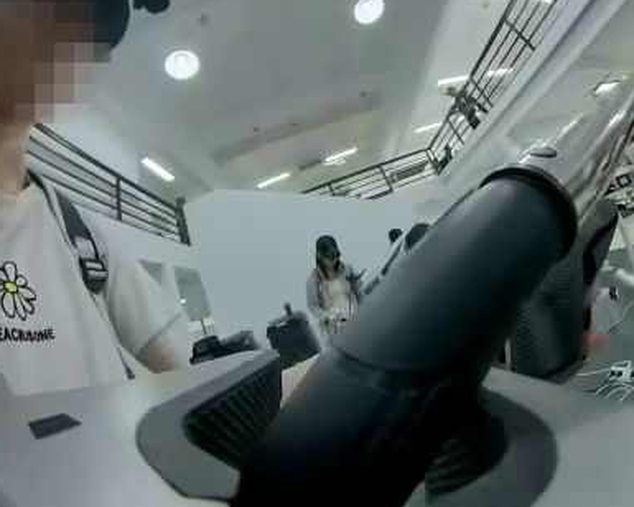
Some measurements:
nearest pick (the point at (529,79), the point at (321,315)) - the point at (321,315)
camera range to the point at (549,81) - 2.06 m
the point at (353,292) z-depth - 2.03 m
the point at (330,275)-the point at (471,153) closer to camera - the point at (330,275)
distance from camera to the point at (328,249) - 1.90 m
